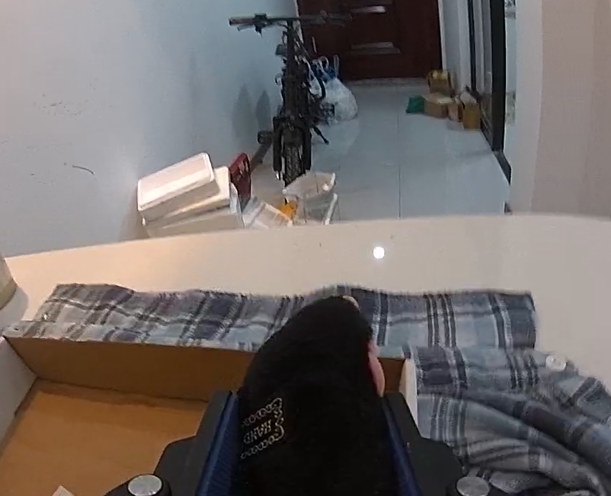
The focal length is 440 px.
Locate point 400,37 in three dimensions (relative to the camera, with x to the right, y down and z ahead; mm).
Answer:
(813, -1841, 3450)

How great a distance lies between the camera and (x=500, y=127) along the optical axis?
2194 millimetres

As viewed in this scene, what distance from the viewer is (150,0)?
134.1cm

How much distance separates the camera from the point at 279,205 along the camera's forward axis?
1.819m

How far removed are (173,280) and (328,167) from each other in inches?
80.20

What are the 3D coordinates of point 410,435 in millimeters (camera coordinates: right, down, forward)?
(26, 45, 98)

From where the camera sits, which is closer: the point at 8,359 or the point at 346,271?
the point at 8,359

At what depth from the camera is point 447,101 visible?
8.923ft

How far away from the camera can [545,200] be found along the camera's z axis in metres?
1.268

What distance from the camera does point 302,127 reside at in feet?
5.824

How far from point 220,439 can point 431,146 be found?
2504mm

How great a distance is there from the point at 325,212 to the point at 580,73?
3.175ft

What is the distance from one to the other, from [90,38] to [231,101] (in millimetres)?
1094

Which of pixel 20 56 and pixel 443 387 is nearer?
pixel 443 387

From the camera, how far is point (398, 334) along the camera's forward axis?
0.815ft

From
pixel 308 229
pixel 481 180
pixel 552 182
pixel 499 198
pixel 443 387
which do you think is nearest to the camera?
pixel 443 387

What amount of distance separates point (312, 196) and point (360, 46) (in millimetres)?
2638

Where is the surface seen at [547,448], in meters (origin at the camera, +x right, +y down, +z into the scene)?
(0.101, 0.081, 0.148)

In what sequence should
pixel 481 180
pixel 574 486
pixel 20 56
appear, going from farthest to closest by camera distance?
pixel 481 180, pixel 20 56, pixel 574 486

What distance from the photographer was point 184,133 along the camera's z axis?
1.649 m

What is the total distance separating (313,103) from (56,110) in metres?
1.657

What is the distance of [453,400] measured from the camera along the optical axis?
188 mm
